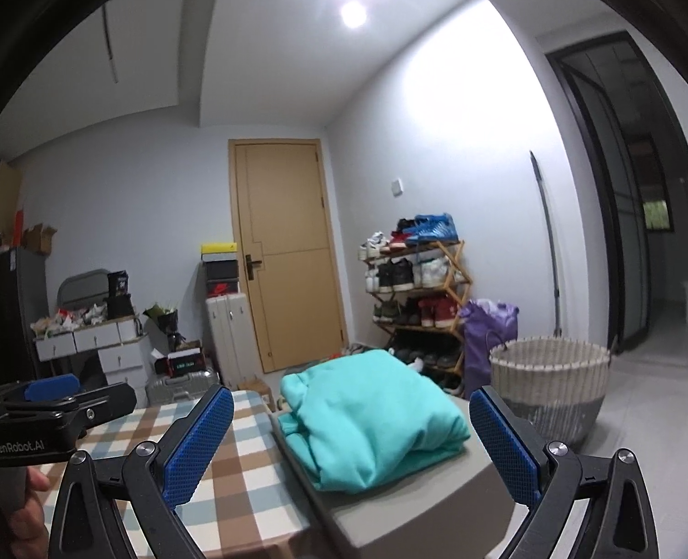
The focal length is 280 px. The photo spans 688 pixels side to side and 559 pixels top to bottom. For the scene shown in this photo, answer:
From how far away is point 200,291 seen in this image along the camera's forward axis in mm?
1928

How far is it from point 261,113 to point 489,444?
256.2 centimetres

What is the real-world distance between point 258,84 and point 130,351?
200.7 cm

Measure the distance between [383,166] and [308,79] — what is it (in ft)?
3.00

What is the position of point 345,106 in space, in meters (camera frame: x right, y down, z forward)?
(0.002, -1.553, 2.193)

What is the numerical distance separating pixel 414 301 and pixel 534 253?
2.248ft

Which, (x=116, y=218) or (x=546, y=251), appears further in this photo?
(x=116, y=218)

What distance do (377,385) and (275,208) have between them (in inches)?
82.32

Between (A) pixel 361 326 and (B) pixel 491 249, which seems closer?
(B) pixel 491 249

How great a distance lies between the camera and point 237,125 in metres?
2.11

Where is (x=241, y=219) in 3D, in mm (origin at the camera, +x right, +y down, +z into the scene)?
(-812, -488, 2125)

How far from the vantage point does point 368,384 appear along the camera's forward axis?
0.42 metres

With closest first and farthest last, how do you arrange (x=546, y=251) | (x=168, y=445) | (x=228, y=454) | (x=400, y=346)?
(x=168, y=445)
(x=228, y=454)
(x=546, y=251)
(x=400, y=346)

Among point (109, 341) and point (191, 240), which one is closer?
point (109, 341)

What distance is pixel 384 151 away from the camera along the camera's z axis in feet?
6.05

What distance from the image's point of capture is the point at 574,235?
86.3cm

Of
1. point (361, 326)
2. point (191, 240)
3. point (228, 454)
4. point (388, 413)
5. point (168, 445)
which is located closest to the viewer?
point (168, 445)

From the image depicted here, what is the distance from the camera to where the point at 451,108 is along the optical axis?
1276 mm

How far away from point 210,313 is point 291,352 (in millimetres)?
897

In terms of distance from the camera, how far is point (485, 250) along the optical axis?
1273 millimetres

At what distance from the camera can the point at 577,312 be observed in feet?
2.87

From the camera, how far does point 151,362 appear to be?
58.07 inches

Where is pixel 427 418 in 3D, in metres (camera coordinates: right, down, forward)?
(0.110, 0.182, 0.329)
